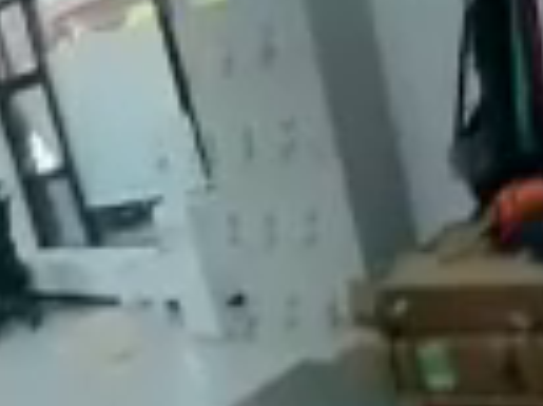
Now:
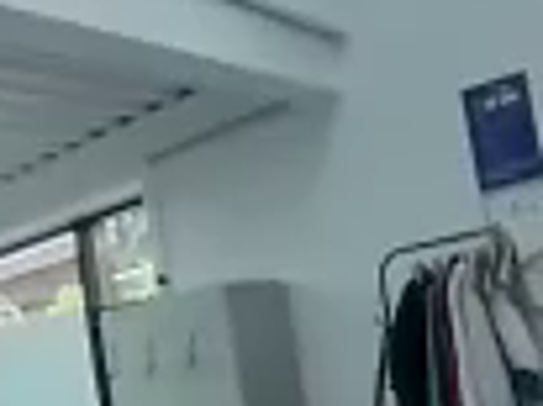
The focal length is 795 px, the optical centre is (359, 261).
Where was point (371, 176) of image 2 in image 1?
out of view
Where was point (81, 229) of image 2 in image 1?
out of view
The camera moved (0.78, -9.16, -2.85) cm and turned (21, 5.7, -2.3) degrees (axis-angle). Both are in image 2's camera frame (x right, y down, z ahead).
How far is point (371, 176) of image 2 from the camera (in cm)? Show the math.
Match in image 1: out of view, so can't triangulate
Depth ≈ 344.2 cm
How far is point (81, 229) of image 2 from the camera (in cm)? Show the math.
Match in image 1: out of view, so can't triangulate
Depth ≈ 485.5 cm
